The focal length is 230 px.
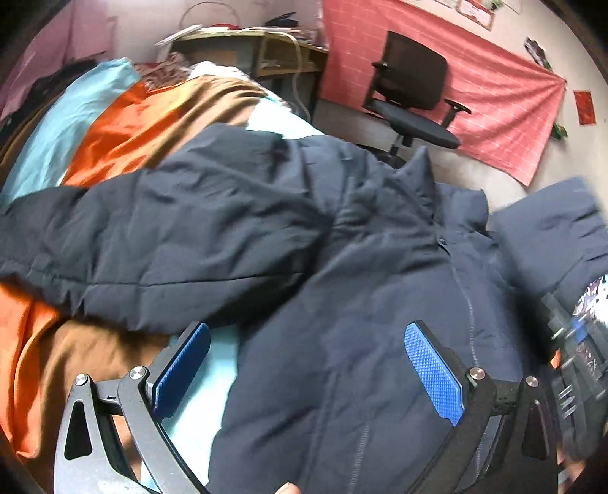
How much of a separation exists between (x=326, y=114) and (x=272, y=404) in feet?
5.886

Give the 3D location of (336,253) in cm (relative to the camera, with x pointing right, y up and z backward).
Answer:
(3.1, 0.3, -21.9)

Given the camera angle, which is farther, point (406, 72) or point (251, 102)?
point (406, 72)

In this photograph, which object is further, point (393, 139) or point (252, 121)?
point (393, 139)

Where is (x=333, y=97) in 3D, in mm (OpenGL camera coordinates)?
(198, 1074, -1300)

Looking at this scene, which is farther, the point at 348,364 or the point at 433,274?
the point at 433,274

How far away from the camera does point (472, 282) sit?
0.238 meters

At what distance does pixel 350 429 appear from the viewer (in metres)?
0.131

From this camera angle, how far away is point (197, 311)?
14.5cm

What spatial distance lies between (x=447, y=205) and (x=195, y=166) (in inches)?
15.40

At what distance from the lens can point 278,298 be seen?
18.8cm

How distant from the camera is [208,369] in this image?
5.92 inches

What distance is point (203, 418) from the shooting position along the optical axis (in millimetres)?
126

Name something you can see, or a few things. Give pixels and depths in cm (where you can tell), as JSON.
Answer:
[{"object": "pink wall cloth", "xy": [505, 102]}, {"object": "navy puffer jacket", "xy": [304, 235], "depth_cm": 19.9}, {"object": "bed", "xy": [114, 125]}]

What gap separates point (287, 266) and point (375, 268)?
0.092m

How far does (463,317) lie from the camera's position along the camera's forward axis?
0.662 feet

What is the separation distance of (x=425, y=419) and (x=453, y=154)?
1.842m

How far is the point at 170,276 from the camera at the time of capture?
0.468ft
